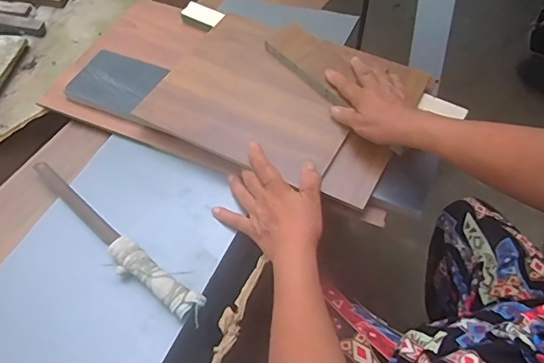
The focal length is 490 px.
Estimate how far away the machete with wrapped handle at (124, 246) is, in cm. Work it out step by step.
Edges: (33, 167), (200, 309)
True span: about 25.7 cm
Span in pixels = sqrt((200 - 33)^2 + (309 - 167)^2) = 219 px
Depth = focal length * true span / span in pixels = 490 * 25.7 / 219 = 57.5 cm
